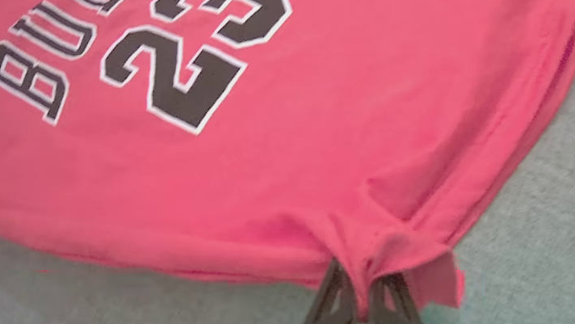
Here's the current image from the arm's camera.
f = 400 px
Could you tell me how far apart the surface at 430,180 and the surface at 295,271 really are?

Roughly 6 cm

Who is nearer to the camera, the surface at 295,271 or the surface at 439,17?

The surface at 295,271

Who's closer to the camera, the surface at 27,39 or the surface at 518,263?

The surface at 518,263

